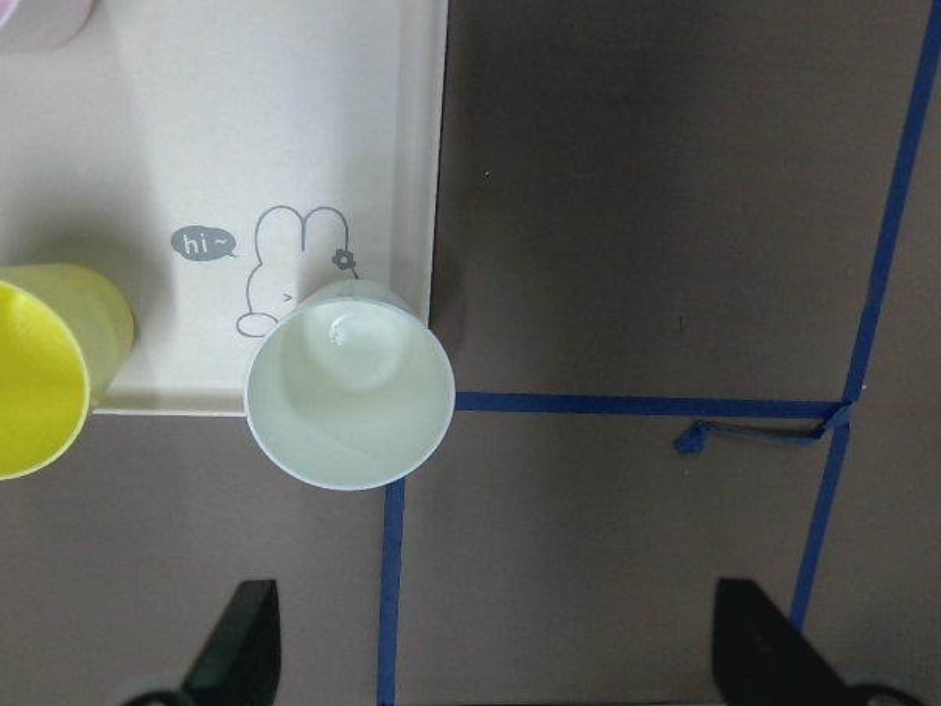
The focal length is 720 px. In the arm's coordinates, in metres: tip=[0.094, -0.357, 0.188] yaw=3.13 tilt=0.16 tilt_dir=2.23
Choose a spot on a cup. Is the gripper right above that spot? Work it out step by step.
Cup: at (352, 378)
Where the gripper would land: (449, 414)
Gap right in the picture ≈ -0.040 m
Gap up in the picture ≈ -0.009 m (measured parallel to the ground, though from here the point appears above the landing spot)
Picture right, in the arm's axes = (cos(yaw), sin(yaw)) = (cos(3.13), sin(3.13)) = (-1.000, 0.012)
Picture up, in the arm's axes = (-sin(yaw), cos(yaw)) = (-0.012, -1.000)
Move = gap right * picture right + gap up * picture up = -0.040 * (-1.000, 0.012) + (-0.009) * (-0.012, -1.000) = (0.040, 0.009) m
New position = tip + move = (0.094, -0.357) + (0.040, 0.009) = (0.134, -0.348) m
Distance to move = sqrt(0.040^2 + 0.009^2) = 0.041 m
Lined up (within 0.02 m)? 0.041 >= 0.02, so no
